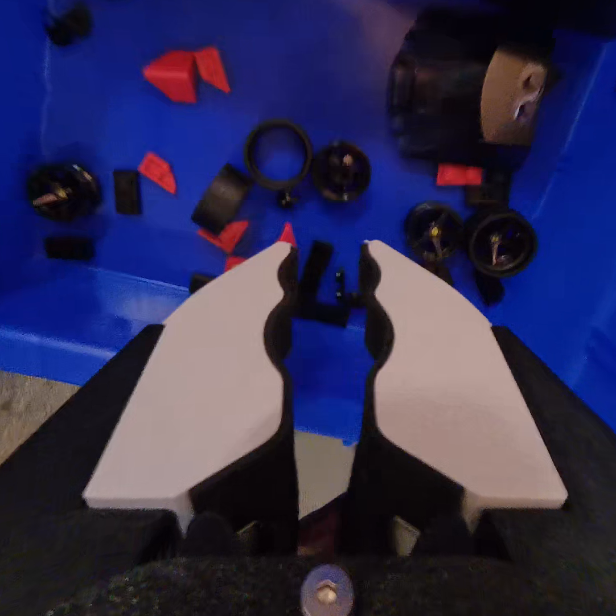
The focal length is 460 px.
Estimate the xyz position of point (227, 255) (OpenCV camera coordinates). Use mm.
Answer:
(-31, -22, 183)

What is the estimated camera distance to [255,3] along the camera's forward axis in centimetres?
14.6

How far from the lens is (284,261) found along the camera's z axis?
11.5cm

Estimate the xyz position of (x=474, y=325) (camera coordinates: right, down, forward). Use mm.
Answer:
(35, 3, 93)

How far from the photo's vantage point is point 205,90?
0.519 feet

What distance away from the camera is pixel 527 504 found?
0.06m

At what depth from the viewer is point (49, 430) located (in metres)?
0.08

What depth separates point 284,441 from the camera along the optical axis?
0.241ft

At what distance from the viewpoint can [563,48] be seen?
147 mm

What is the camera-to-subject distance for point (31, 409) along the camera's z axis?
3.556 ft

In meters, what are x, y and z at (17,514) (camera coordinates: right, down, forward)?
(-0.038, 0.027, 0.066)

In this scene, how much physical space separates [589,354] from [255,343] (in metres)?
0.11

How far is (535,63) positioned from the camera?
137 millimetres
